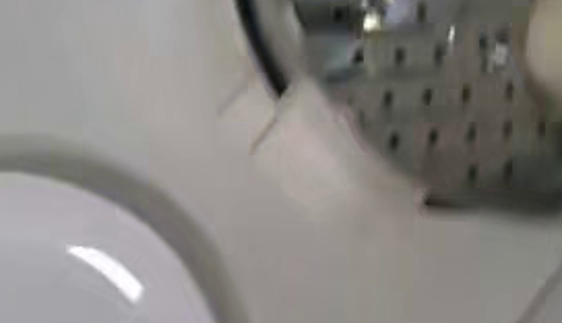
Q: In three-dimensional space, how far apart are the spot at pixel 406,139 and the spot at pixel 85,150?
A: About 22.6 cm.
Q: Which has the larger distance to the camera, the spot at pixel 424,284 or the spot at pixel 77,154?
A: The spot at pixel 424,284.
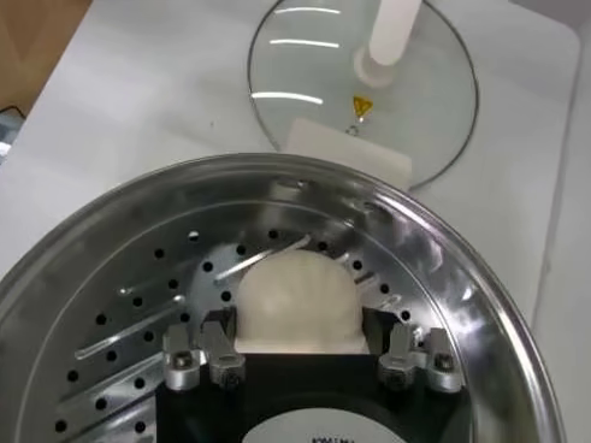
Q: In three-dimensional space, how far apart are the spot at pixel 81,188 and the spot at pixel 72,424?
A: About 24.9 cm.
Q: Which has the larger distance to the camera, the spot at pixel 81,188 or the spot at pixel 235,395?
A: The spot at pixel 81,188.
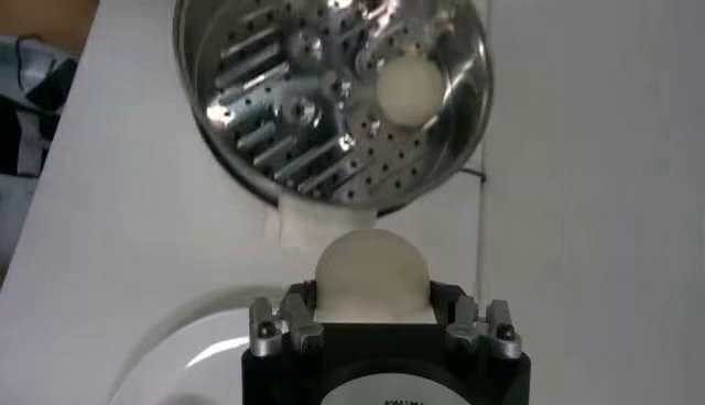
Q: In three-dimensional space, how far apart are the spot at pixel 185,339 and the spot at pixel 131,62?
A: About 37.0 cm.
Q: Which has the larger distance to the camera, the spot at pixel 185,339 or the spot at pixel 131,62?
A: The spot at pixel 131,62.
